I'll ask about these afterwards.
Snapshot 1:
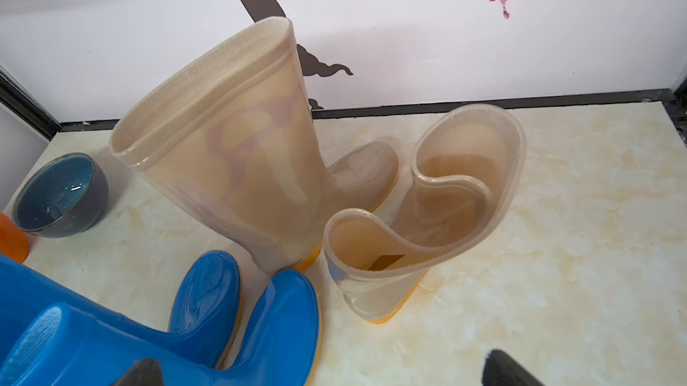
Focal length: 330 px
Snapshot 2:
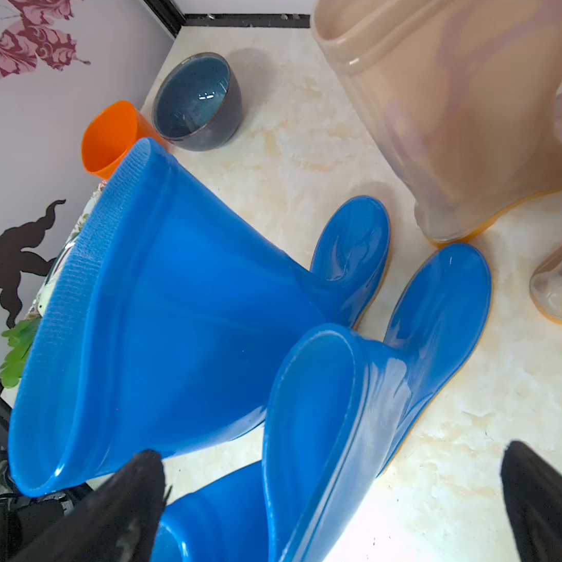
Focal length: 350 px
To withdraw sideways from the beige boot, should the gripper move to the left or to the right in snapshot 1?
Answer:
Right
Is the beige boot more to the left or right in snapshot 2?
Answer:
Right
